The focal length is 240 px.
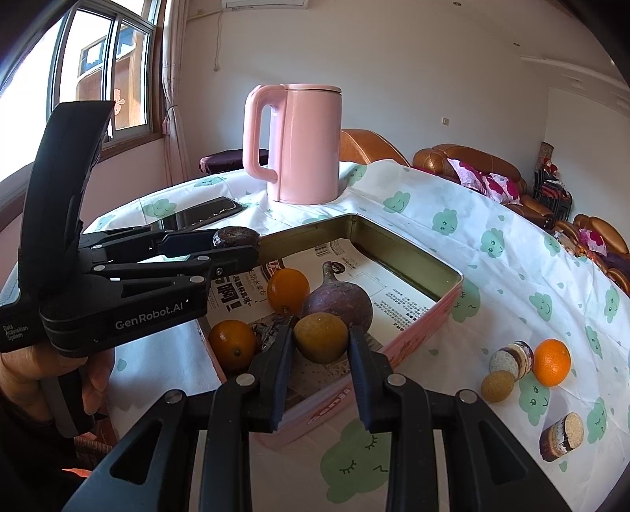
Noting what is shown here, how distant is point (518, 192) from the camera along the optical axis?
2.267 metres

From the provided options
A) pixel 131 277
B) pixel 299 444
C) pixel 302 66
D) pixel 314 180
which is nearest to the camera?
pixel 131 277

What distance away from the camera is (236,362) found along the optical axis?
132mm

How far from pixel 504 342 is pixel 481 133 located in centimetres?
344.1

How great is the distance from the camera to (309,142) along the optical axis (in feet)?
1.170

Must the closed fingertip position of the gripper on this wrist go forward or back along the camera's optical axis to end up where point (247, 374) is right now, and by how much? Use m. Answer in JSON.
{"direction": "back", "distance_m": 0.050}

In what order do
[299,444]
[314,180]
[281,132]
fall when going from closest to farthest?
[299,444]
[281,132]
[314,180]

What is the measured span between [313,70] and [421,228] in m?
2.284

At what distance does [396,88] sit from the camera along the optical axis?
190.3 centimetres

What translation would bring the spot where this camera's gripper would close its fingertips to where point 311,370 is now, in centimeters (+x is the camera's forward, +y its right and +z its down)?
(3.1, -0.6, 3.3)

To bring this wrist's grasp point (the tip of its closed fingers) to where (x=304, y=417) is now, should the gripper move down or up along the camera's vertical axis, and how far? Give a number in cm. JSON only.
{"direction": "down", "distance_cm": 3.5}

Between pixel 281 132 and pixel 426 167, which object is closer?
pixel 281 132

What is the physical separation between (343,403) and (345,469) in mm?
43

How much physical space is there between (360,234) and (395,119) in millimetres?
2541

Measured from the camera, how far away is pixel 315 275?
9.69 inches

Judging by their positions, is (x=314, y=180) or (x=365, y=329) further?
(x=314, y=180)

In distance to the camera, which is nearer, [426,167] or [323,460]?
[323,460]

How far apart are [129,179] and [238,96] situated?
1.284 metres

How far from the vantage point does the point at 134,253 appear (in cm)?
13.6

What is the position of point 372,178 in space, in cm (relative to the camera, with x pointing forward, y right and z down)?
(44.8, 10.8, -18.4)

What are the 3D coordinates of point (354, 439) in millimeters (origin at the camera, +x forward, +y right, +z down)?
(120, 22, 102)

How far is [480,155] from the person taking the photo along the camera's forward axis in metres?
2.242

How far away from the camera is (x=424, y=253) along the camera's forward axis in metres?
0.214

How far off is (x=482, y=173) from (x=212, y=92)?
3.031 metres

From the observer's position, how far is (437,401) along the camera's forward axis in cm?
6.7

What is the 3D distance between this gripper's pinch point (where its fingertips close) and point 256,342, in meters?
0.045

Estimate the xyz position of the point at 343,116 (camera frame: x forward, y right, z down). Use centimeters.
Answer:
(203.7, 25.4, -153.8)
